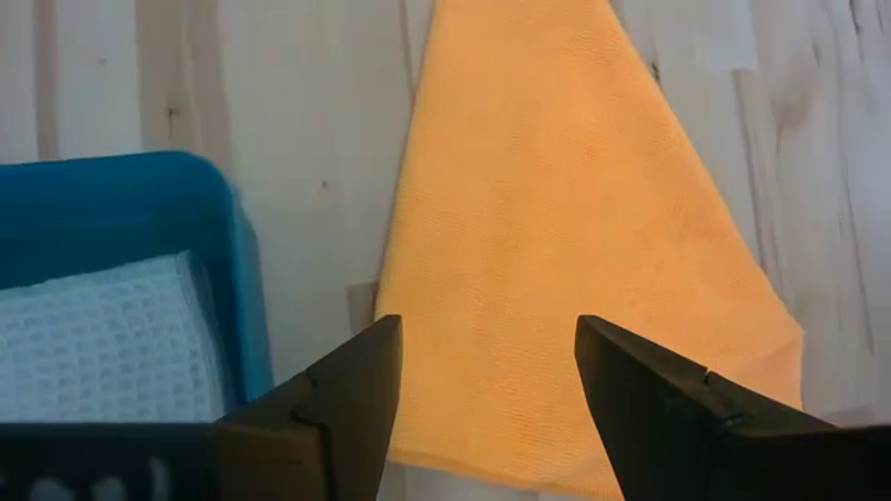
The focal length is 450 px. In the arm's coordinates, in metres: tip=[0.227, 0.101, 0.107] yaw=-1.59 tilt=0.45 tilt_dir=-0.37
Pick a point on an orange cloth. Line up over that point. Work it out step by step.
Orange cloth: pixel (561, 221)
Spot straight below the gripper: (429, 305)
Gap right in the image ≈ 0.072 m
Gap up in the image ≈ 0.045 m
Image right, in the arm's axes = (cos(yaw), sin(yaw)) = (cos(-1.59), sin(-1.59)) = (-0.019, -1.000)
Image up, in the arm's axes = (-sin(yaw), cos(yaw)) = (1.000, -0.019)
Move = gap right * image right + gap up * image up = 0.072 * (-0.019, -1.000) + 0.045 * (1.000, -0.019) = (0.044, -0.073) m
Goal = tip + move = (0.227, 0.101) + (0.044, -0.073) = (0.271, 0.028) m
Distance to move = sqrt(0.044^2 + (-0.073)^2) = 0.085 m
Lined up before moving (within 0.02 m)? 0.085 >= 0.02, so no
